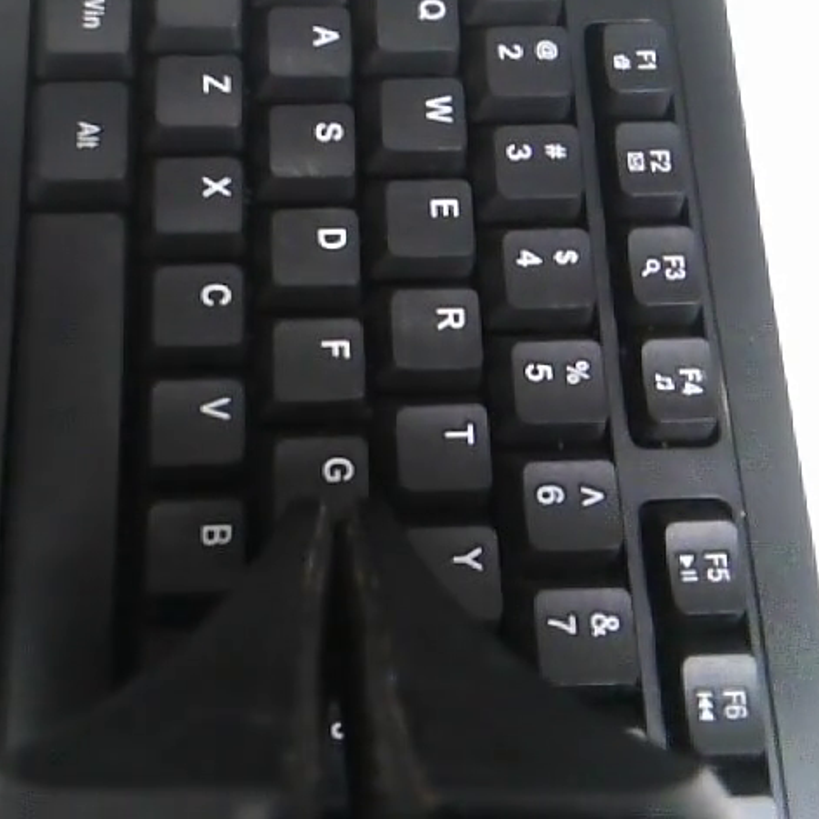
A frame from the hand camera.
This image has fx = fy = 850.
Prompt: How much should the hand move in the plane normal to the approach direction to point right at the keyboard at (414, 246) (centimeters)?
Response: Shift 1.3 cm right and 4.3 cm up.

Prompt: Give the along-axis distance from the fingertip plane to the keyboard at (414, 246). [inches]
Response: Around 1.5 in to go.

